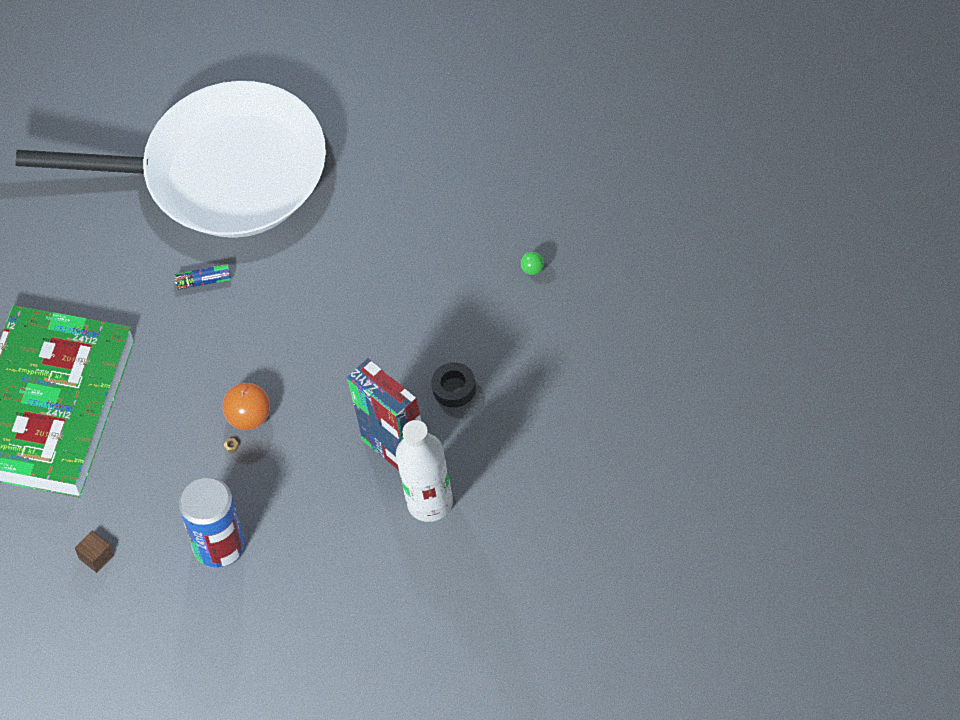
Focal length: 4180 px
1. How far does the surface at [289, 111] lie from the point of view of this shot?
Maybe 5.51 m.
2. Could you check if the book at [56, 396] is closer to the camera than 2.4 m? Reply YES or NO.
NO.
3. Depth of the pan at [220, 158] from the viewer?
It's 5.51 m away.
